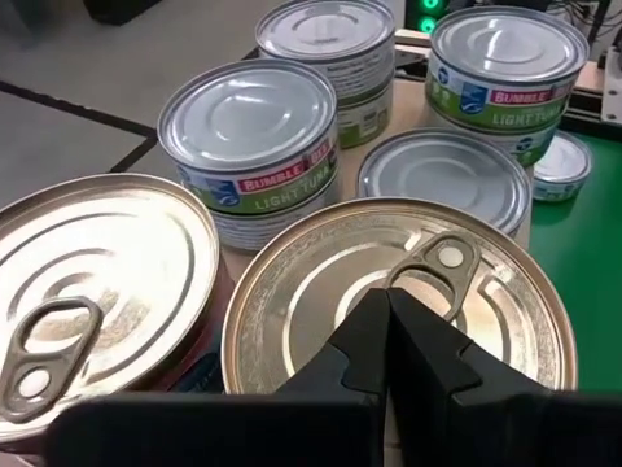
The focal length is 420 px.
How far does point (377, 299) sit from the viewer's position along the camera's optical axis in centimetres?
9.6

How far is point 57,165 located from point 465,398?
6.517ft

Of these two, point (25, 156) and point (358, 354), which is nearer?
point (358, 354)

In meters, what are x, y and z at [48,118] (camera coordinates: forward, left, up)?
(1.921, 1.128, 0.496)

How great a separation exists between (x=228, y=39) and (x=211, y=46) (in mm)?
92

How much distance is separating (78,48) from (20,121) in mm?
556

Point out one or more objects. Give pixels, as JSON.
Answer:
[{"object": "tin", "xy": [338, 279]}]

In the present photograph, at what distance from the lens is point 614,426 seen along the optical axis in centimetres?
3.2

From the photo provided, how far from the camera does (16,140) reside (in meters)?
1.853

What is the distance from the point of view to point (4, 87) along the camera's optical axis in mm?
2110

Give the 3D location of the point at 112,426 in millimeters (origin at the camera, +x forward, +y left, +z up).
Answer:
(36, 16, -16)

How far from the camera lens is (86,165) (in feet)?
5.653

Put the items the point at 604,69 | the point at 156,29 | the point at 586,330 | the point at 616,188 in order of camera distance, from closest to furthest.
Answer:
the point at 586,330
the point at 616,188
the point at 604,69
the point at 156,29

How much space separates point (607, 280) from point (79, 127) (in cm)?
202.4

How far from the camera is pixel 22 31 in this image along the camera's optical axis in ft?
7.858

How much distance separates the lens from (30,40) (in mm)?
2331

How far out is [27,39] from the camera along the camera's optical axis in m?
2.343

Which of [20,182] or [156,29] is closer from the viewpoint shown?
[20,182]
